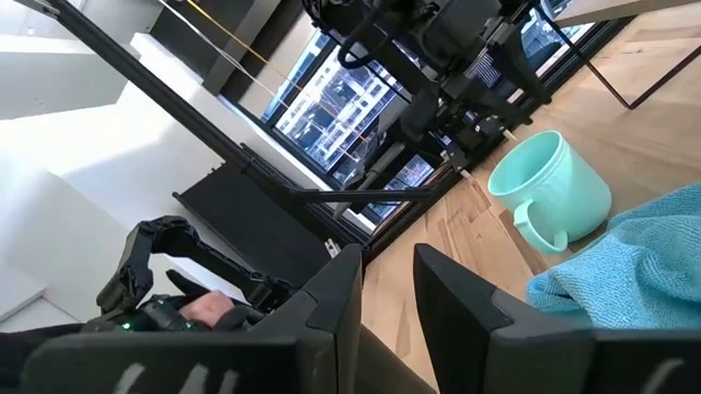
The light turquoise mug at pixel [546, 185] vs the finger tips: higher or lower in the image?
Higher.

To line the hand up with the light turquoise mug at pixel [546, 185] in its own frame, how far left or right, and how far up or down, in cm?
Right 16.4 cm, down 4.9 cm.

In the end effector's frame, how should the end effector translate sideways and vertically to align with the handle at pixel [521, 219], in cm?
Right 14.7 cm, down 8.3 cm.

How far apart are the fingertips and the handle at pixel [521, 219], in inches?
10.7 in.

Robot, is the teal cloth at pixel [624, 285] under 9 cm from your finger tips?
No.

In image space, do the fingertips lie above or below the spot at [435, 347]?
Above.

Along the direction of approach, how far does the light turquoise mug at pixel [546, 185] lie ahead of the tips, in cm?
21.5 cm.

